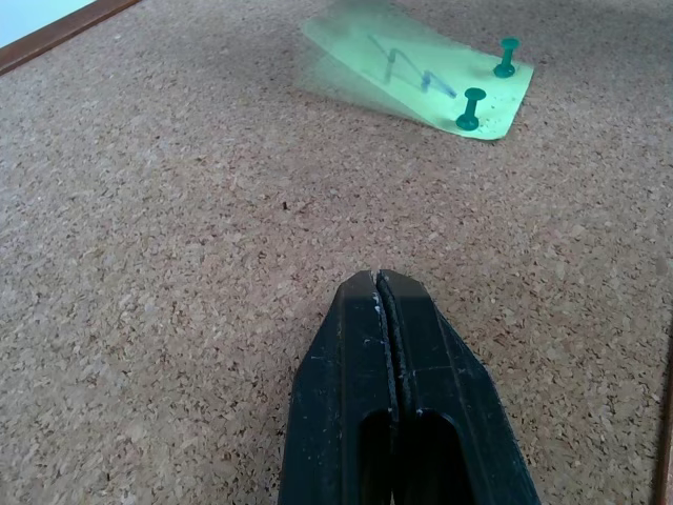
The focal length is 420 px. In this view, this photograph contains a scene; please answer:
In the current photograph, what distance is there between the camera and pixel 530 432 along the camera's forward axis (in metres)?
0.086

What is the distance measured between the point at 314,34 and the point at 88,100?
10.0 cm

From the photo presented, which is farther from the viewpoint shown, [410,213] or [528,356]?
[410,213]

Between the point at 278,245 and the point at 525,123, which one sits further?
the point at 525,123

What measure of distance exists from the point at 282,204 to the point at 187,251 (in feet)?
0.102

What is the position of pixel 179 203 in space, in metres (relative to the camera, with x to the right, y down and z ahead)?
(-0.049, -0.015, 0.130)

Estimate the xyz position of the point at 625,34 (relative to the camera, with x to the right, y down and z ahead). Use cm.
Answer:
(12.5, -9.4, 17.8)

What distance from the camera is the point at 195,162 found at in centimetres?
14.1

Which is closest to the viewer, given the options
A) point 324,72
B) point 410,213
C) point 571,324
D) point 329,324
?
point 329,324

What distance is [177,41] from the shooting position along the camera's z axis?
19.2 centimetres

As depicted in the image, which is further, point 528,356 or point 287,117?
point 287,117

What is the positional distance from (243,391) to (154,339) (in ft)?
0.091

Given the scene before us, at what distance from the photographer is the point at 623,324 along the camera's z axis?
0.099m

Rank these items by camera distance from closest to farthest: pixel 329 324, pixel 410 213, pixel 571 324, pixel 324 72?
pixel 329 324 → pixel 571 324 → pixel 410 213 → pixel 324 72

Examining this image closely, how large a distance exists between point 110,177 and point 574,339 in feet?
0.477

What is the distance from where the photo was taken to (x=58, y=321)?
0.107m

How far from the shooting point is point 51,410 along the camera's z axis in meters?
0.094

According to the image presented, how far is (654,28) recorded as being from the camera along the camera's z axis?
179mm

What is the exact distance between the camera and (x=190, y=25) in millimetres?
201

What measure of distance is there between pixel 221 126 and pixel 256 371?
9.5cm

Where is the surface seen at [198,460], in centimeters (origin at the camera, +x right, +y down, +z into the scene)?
(-2.9, 4.4, 8.6)

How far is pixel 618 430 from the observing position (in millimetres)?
85

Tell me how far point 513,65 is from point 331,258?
0.119 metres
